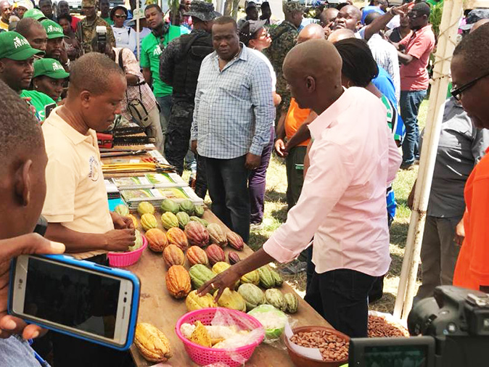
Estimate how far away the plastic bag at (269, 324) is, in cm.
268.8
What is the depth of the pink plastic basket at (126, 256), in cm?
337.7
